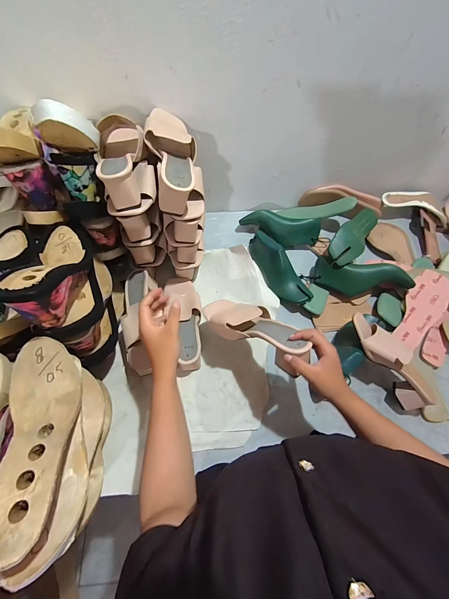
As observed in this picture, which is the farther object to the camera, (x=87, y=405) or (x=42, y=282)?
(x=87, y=405)

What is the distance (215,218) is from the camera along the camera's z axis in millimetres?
776

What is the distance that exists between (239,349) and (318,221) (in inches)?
16.01

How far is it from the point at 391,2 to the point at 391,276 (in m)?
0.490

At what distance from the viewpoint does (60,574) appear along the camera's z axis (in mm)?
869

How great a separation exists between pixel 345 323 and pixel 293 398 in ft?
0.745

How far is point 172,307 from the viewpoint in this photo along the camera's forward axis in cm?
41.8

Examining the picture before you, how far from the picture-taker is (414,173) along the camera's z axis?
2.397ft

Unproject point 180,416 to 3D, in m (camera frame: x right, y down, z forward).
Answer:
(-0.067, 0.179, 0.396)

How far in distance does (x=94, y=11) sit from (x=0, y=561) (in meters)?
0.693

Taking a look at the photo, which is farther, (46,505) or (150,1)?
(150,1)

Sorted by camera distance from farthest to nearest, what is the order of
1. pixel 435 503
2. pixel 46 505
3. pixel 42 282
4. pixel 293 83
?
pixel 293 83, pixel 42 282, pixel 46 505, pixel 435 503

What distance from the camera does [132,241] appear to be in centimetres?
52.1

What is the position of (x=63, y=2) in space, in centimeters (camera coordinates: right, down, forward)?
(-24.6, -45.4, 39.7)

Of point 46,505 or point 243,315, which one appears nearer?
point 46,505

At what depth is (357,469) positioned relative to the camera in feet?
0.856

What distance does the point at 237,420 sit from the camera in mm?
550

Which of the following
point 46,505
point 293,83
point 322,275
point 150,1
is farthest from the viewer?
point 322,275

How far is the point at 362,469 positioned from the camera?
0.855 feet

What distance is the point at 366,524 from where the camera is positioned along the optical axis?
0.670 ft

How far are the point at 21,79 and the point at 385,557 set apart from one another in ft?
2.655

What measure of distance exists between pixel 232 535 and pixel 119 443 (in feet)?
1.256

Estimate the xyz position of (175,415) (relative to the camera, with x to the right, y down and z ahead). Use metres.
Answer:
(-0.073, 0.174, 0.390)
